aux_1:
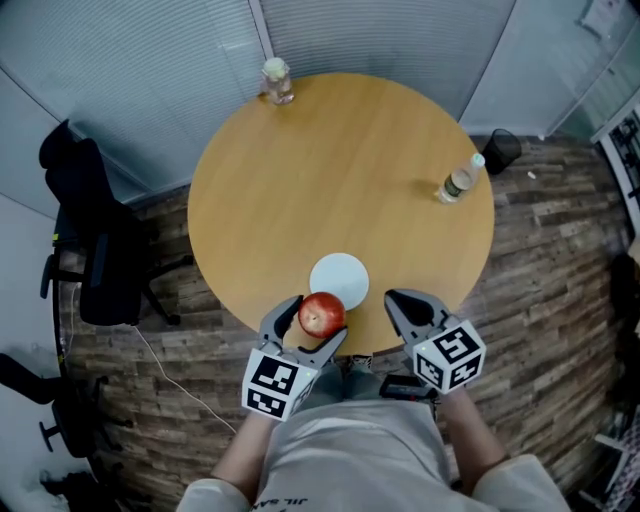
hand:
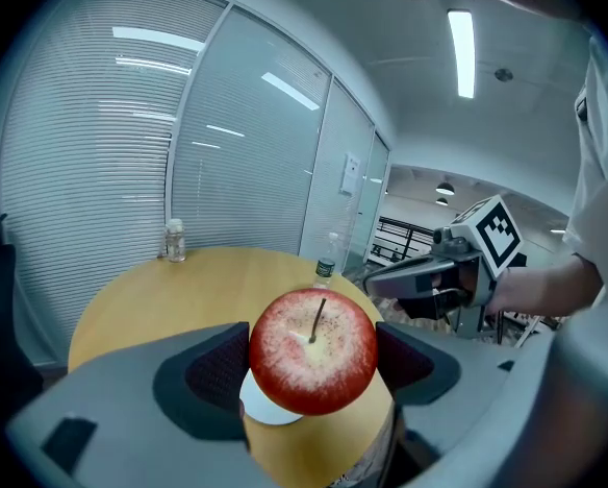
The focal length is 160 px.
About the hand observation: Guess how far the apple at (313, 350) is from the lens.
About 0.2 ft.
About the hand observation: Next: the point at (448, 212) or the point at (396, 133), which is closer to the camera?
the point at (396, 133)
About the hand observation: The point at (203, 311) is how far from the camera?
Depth: 1.2 ft.
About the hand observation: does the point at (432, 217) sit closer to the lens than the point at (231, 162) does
Nope.
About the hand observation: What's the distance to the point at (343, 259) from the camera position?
It's roughly 7.7 ft from the lens.
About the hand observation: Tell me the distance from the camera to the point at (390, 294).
The point at (390, 294) sits about 0.5 ft away.
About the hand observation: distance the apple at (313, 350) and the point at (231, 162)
3.4 ft or so.
